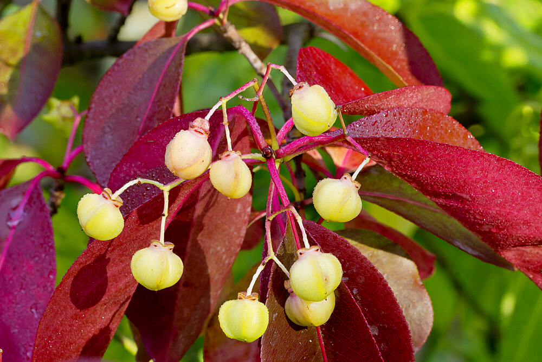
closer one? the dark red leaf located at (422, 212) / the pale yellow fruit capsule located at (189, 151) Answer: Closer: the pale yellow fruit capsule
So how far is the pale yellow fruit capsule located at (189, 151) from pixel (16, 248)? Answer: Estimated: 0.059 meters.
Of pixel (230, 183) and pixel (16, 248), which sits deeper in the scene? Answer: Pixel (16, 248) is deeper.
How far is pixel (28, 262) from me, looking through this camera? Answer: The depth is 0.154 meters.
